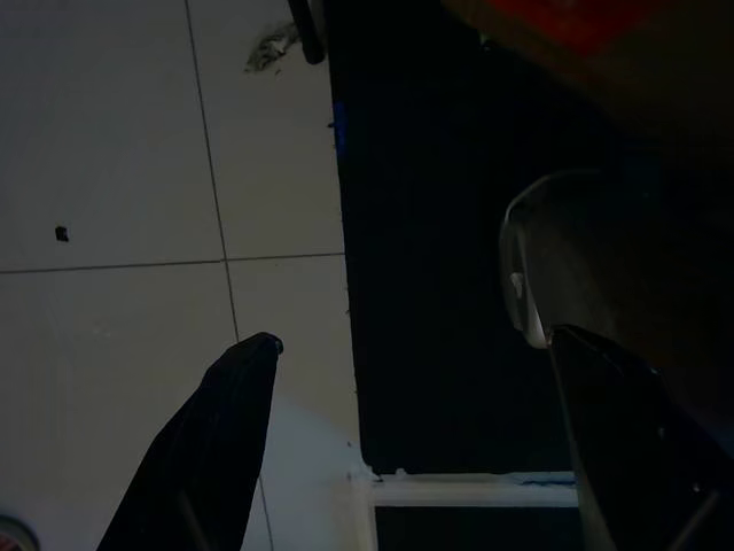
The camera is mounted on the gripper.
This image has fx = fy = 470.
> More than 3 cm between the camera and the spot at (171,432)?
Yes.
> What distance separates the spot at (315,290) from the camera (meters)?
Roughly 0.537 m from the viewpoint.
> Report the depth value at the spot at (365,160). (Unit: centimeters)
The spot at (365,160) sits about 43.9 cm away.
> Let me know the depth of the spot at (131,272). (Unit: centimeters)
Its depth is about 56.9 cm.
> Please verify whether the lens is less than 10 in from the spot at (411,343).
No.
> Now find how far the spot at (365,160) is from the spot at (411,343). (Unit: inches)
Somewhere around 7.6 in.
